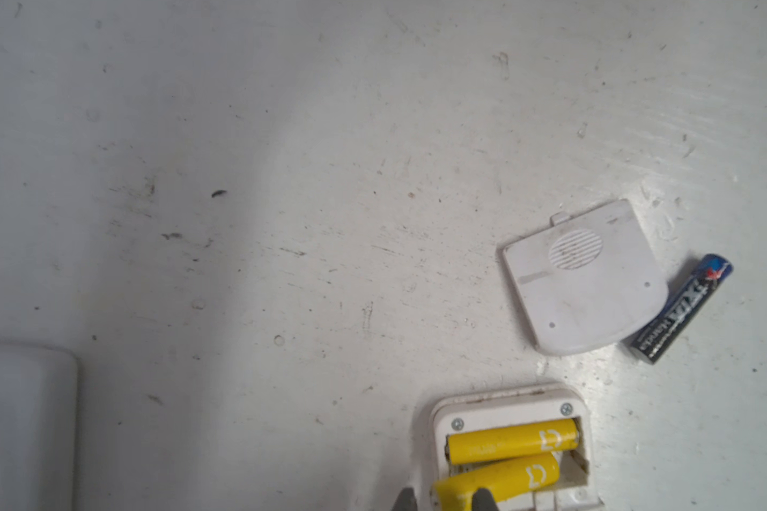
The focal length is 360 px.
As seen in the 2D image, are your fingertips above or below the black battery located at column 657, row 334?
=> The fingertips appear below the black battery located at column 657, row 334 in the 2D image.
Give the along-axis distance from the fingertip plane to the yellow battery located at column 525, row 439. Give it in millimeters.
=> Roughly 21 millimeters ahead of the tips.
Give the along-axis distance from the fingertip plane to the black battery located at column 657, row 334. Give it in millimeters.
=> Roughly 42 millimeters ahead of the tips.
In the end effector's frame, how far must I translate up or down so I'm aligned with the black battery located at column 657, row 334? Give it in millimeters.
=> It's 23 millimeters up in the gripper's frame.
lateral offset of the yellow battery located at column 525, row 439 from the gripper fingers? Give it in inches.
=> It's 1.1 inches right.
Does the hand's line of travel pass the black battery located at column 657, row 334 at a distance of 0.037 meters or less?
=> No.
